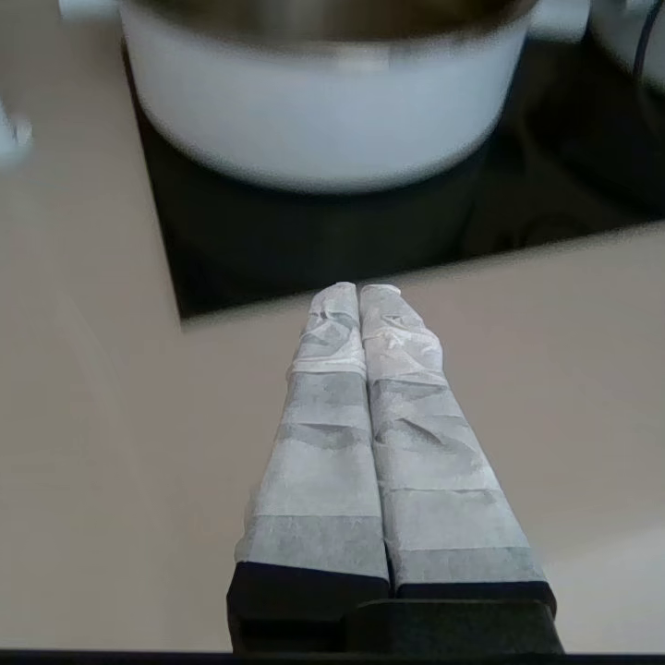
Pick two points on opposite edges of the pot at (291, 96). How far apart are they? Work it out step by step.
True size ≈ 28.6 cm
Edge pixels: (139, 96), (505, 96)
Size in the image = 505 - 139 = 366 px
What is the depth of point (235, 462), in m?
0.341
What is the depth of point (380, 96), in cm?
40.6
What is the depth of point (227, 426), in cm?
35.3
